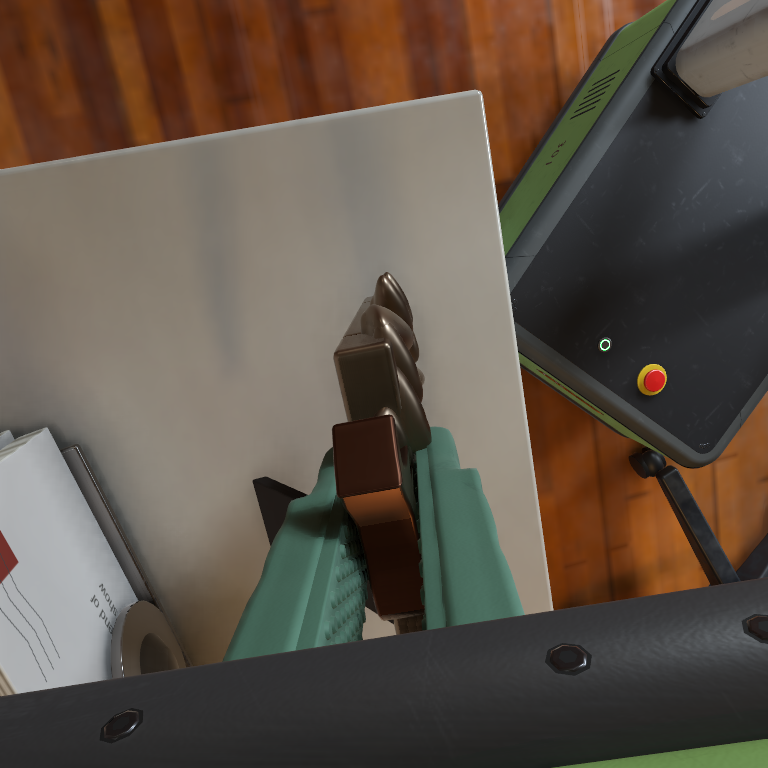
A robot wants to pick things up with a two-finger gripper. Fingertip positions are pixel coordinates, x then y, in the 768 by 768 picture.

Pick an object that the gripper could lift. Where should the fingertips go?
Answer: [[644, 397], [658, 362]]

